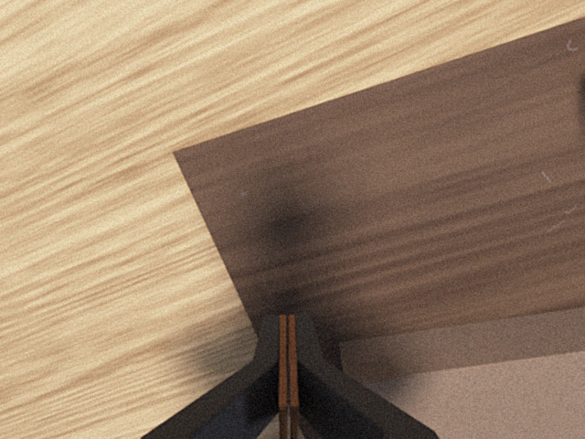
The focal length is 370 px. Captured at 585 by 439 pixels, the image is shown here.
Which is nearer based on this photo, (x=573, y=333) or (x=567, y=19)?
(x=567, y=19)

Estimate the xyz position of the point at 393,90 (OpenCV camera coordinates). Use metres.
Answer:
(0.030, -0.038, 0.109)

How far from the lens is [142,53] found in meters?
0.105

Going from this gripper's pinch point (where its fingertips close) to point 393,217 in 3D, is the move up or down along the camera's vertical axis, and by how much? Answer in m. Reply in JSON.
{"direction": "up", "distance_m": 0.032}

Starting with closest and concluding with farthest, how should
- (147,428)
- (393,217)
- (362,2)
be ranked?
1. (362,2)
2. (393,217)
3. (147,428)

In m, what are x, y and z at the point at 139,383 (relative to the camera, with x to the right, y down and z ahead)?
(-0.066, 0.071, 0.160)

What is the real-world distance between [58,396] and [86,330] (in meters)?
0.042

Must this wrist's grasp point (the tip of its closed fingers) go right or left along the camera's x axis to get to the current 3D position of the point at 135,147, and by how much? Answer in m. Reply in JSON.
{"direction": "left", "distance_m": 0.048}

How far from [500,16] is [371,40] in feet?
0.117

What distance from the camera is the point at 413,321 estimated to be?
0.145 meters

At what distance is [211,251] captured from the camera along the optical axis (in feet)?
0.435

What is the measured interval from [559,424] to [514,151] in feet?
0.346

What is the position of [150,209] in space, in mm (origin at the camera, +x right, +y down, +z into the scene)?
(-48, -3, 126)

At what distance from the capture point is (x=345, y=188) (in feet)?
0.399

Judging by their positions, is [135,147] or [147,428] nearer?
[135,147]

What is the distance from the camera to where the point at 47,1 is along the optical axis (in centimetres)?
10.0

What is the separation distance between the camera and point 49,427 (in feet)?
0.561

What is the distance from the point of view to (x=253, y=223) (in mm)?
127

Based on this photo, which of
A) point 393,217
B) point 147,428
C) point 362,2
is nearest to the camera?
point 362,2

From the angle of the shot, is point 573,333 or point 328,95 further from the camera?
point 573,333

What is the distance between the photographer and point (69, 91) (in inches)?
4.30

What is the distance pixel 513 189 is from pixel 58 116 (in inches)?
5.73

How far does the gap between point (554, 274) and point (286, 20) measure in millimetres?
128

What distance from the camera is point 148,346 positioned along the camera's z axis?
15.1 cm

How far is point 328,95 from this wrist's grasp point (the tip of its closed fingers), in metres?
0.071

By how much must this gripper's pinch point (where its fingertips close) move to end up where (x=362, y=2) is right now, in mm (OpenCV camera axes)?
(20, -90, 3)

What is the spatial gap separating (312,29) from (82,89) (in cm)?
6.9
